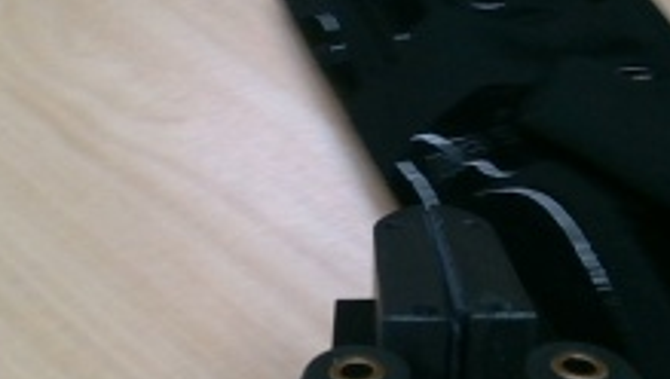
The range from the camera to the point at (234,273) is 155 mm.
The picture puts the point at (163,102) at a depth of 179 mm.
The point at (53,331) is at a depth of 150 mm.
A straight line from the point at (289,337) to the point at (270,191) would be 38 mm long.
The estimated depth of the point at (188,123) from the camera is 176 mm.
